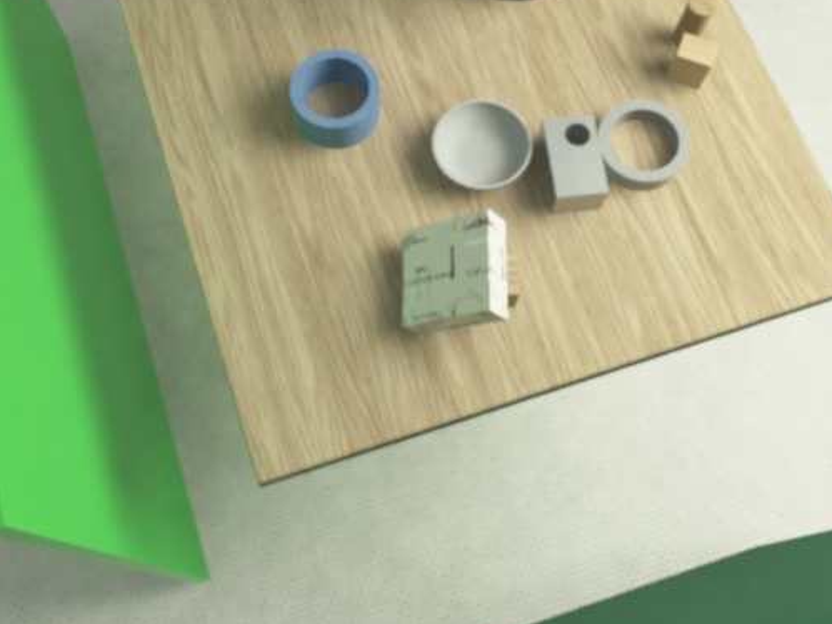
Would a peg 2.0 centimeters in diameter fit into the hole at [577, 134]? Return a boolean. True
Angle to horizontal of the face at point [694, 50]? Approx. 2 degrees
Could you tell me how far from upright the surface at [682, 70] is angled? Approx. 0 degrees
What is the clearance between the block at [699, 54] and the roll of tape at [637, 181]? Approx. 4.8 centimeters
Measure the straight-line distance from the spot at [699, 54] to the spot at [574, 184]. Approx. 21.1 centimeters
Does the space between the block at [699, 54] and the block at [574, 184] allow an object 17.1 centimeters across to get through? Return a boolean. False
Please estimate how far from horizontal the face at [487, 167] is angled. Approx. 2 degrees
